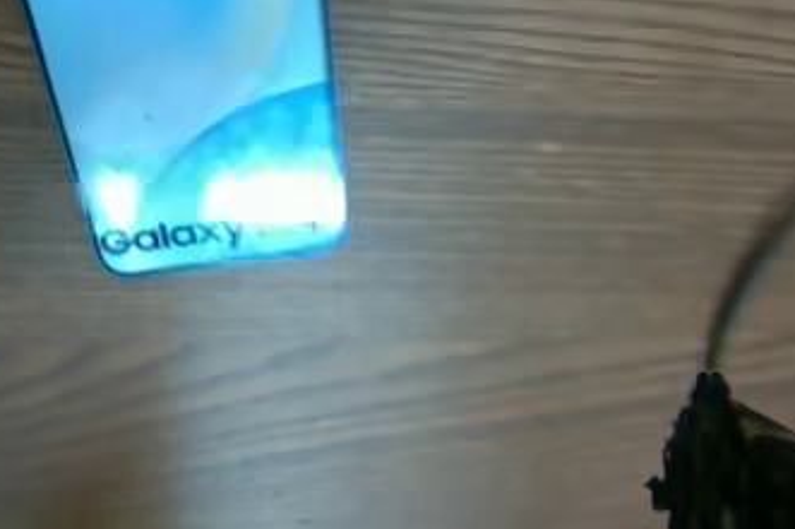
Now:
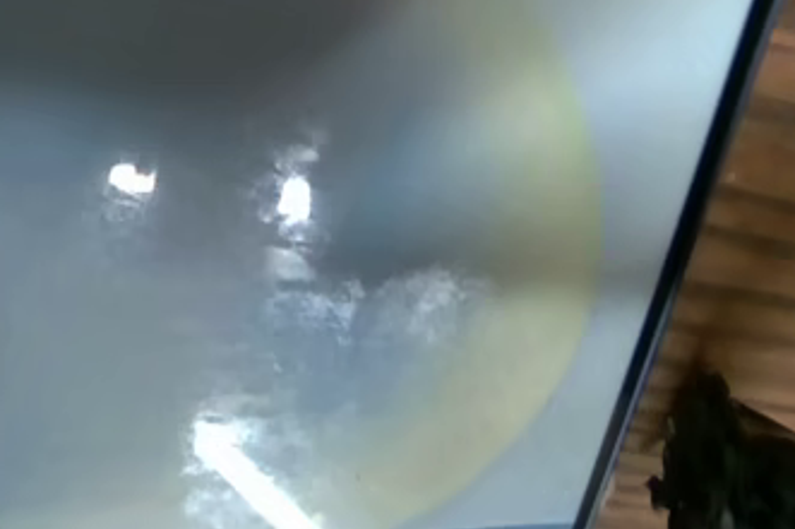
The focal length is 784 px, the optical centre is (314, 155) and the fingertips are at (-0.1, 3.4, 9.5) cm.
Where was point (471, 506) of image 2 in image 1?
[279, 77]
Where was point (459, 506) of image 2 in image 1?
[273, 77]
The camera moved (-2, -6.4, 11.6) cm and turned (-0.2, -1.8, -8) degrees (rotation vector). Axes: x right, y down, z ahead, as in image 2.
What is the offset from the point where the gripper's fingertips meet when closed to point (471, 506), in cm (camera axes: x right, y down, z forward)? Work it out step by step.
Same point in image 1: (279, 77)
Lens distortion: small
With the camera's turn undone = (279, 77) rotated by (0.2, 1.8, 8) degrees = (315, 72)
Shift in y = 72 − 506 = -434 px
Pixels from centre = 72 − 155 = -83 px
Depth = (focal length × move down − pixels from centre × move ahead) ÷ shift = (784 × (-6.4) − (-83) × 11.6) ÷ (-434) = (-5017.6 − (-962.8)) ÷ (-434) = -4054.8 ÷ (-434) = 9.3 cm
Right of the camera = (x − centre x) × depth ÷ focal length = (471 − 314) × 9.3 ÷ 784 = 1.9 cm
Down from the camera = (y − centre y) × depth ÷ focal length = (506 − 155) × 9.3 ÷ 784 = 4.2 cm
From the fingertips = (right, down, depth) − fingertips = (1.9, 4.2, 9.3) − (-0.1, 3.4, 9.5) = (2.0, 0.8, -0.2) cm
Would closing now pinch that exact spot? yes
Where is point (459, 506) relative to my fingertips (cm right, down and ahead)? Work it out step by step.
Same point in image 1: (273, 77)
Lens distortion: small
With the camera's turn undone = (273, 77) rotated by (0.2, 1.8, 8) degrees = (309, 71)
Shift in y = 71 − 506 = -435 px
Pixels from centre = 71 − 155 = -84 px
Depth = (focal length × move down − pixels from centre × move ahead) ÷ shift = (784 × (-6.4) − (-84) × 11.6) ÷ (-435) = (-5017.6 − (-974.4)) ÷ (-435) = -4043.2 ÷ (-435) = 9.3 cm
Right of the camera = (x − centre x) × depth ÷ focal length = (459 − 314) × 9.3 ÷ 784 = 1.7 cm
Down from the camera = (y − centre y) × depth ÷ focal length = (506 − 155) × 9.3 ÷ 784 = 4.2 cm
From the fingertips = (right, down, depth) − fingertips = (1.7, 4.2, 9.3) − (-0.1, 3.4, 9.5) = (1.8, 0.8, -0.2) cm
Would closing now pinch that exact spot? yes
